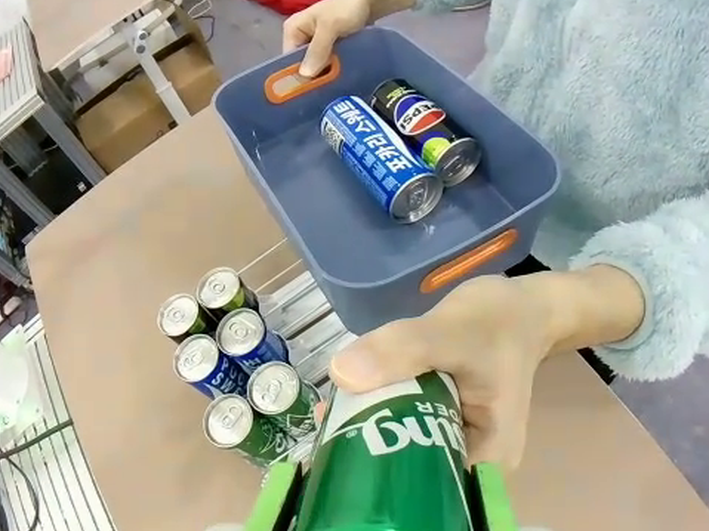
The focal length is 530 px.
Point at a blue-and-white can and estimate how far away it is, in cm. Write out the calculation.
Pixel: (370, 148)
Endpoints: (358, 177), (400, 139)
Span in pixels = sqrt((400 - 358)^2 + (177 - 139)^2) = 57 px
Physical span: about 4.8 cm
Depth = focal length * physical span / span in pixels = 530 * 4.8 / 57 = 44.6 cm
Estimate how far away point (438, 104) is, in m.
0.453
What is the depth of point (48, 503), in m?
0.787
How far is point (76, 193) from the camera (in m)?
1.856
